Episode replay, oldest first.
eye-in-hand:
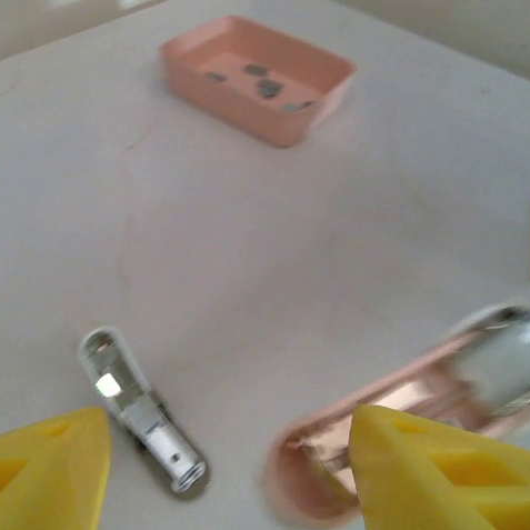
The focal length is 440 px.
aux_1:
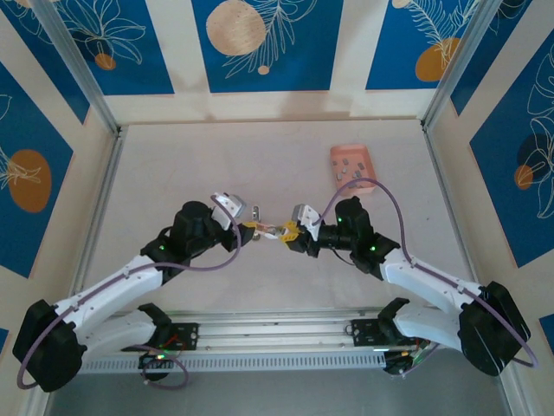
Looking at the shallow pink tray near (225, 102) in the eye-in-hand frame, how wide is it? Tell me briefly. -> About 193 mm across.
